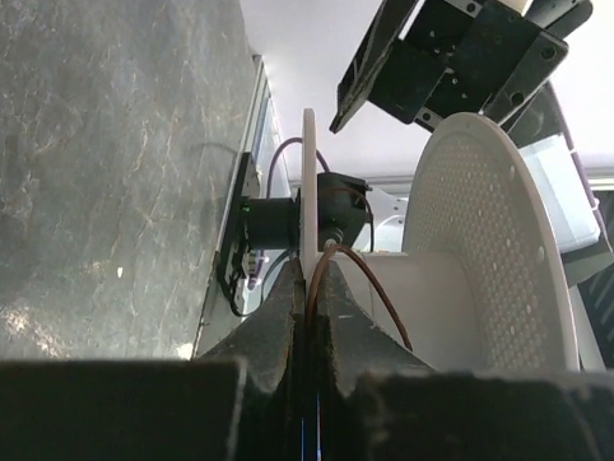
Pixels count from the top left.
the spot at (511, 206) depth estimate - 154 millimetres
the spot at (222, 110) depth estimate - 562 millimetres
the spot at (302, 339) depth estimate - 89 millimetres
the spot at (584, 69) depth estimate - 751 millimetres
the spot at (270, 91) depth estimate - 813 millimetres
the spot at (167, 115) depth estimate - 412 millimetres
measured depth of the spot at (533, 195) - 142 millimetres
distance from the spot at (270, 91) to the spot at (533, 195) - 717 millimetres
